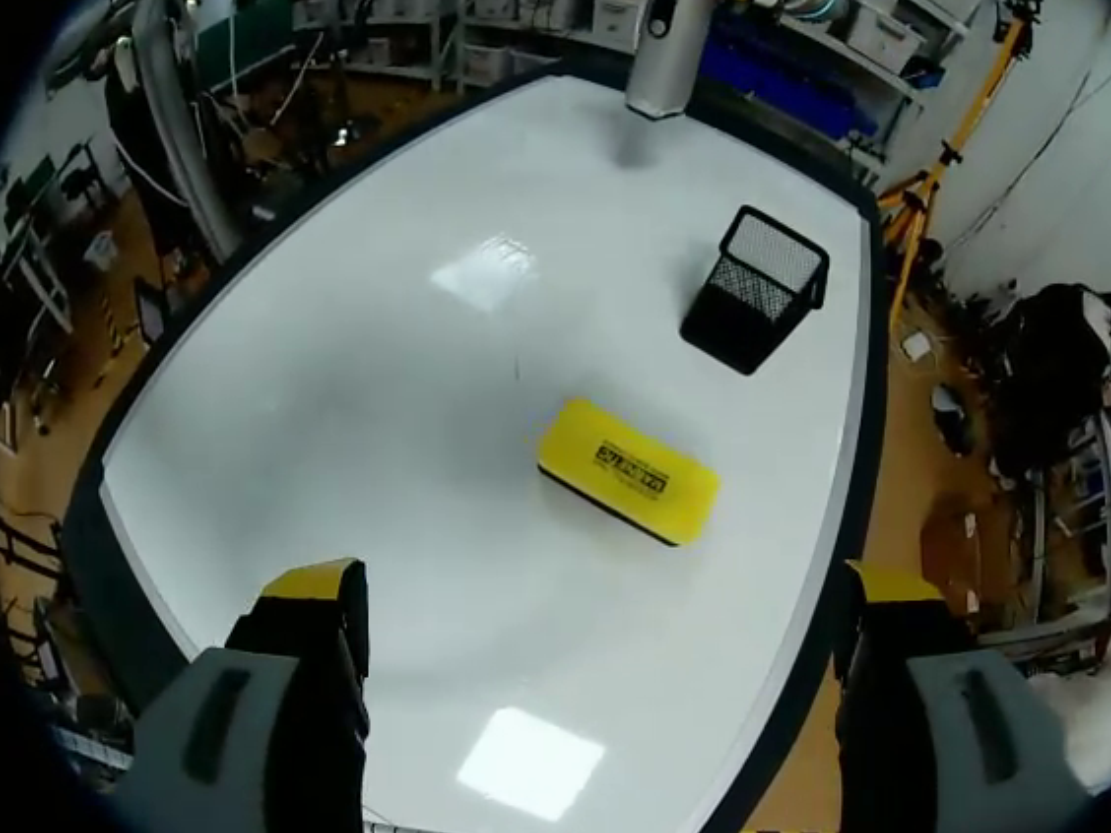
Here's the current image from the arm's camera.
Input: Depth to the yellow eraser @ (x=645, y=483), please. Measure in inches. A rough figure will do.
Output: 10
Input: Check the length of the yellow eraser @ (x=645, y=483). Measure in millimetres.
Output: 109
